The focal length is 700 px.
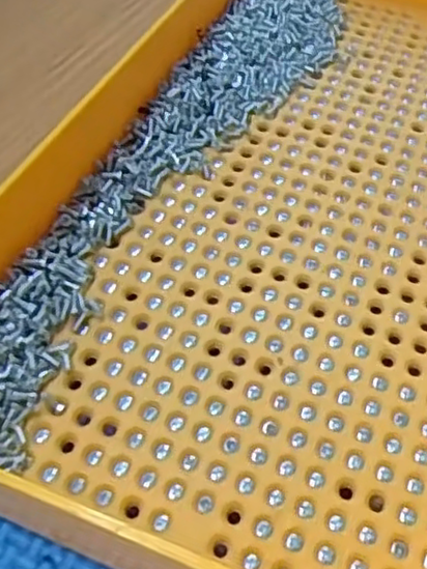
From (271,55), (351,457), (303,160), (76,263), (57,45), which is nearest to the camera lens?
(351,457)

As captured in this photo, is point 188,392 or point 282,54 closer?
point 188,392

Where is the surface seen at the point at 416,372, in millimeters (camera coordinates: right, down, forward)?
(51, 22, 178)

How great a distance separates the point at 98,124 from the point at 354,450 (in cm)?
12.0

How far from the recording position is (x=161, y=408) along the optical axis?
17.5 centimetres

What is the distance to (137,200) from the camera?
214mm

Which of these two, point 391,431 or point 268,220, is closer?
point 391,431

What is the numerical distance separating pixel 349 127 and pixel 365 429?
108 millimetres

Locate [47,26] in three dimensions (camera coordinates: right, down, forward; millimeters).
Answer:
(-75, -115, 307)

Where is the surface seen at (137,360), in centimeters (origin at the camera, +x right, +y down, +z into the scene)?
(-1.9, 1.9, 18.3)

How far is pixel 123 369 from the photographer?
18.2 centimetres

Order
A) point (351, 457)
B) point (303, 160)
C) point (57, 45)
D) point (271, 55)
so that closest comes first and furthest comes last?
point (351, 457) → point (303, 160) → point (271, 55) → point (57, 45)

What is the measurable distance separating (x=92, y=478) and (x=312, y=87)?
5.98 inches

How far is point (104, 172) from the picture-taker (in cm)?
21.5

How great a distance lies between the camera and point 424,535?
6.10 inches

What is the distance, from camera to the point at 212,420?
0.567 feet

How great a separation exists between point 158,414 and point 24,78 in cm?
17.4

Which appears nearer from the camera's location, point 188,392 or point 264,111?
point 188,392

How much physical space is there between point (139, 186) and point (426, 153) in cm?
9.5

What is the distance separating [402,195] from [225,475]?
10.1cm

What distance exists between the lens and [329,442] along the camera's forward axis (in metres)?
0.168

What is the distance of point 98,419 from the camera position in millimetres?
175

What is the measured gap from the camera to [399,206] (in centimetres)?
20.9
